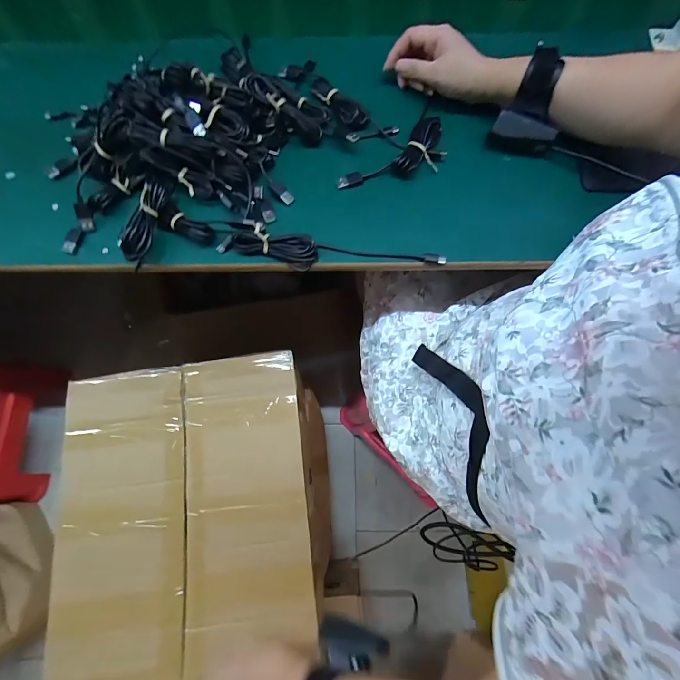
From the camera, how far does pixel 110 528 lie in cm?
54.6

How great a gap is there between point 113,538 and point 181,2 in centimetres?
86.4

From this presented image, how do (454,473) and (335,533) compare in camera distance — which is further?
(335,533)

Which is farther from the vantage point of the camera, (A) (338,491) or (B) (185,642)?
(A) (338,491)

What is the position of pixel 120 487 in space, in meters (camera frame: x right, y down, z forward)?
(-0.350, 0.234, 0.555)

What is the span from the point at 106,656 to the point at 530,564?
640 millimetres

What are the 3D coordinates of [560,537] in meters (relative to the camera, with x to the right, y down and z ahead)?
(0.103, 0.092, 0.163)

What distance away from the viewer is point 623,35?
0.525m

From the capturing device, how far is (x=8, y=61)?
475 mm

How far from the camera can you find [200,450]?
581 mm

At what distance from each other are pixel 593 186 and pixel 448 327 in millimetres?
224

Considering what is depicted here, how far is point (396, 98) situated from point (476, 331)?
307 mm

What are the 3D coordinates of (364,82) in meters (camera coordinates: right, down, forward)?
(0.030, -0.325, 0.441)

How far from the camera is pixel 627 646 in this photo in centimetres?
12.7

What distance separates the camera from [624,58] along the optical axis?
34.3 cm

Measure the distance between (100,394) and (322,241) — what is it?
45.7cm

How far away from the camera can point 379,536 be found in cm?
96.2

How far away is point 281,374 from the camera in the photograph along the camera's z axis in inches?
23.93

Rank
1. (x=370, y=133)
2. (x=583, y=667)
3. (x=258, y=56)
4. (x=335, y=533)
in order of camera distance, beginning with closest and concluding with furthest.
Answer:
(x=583, y=667), (x=370, y=133), (x=258, y=56), (x=335, y=533)

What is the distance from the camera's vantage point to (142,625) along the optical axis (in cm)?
51.6

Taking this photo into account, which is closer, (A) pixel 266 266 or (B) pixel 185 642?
(A) pixel 266 266

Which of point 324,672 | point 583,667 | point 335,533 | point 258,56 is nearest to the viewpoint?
point 583,667

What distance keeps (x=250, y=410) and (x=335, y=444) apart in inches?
19.98
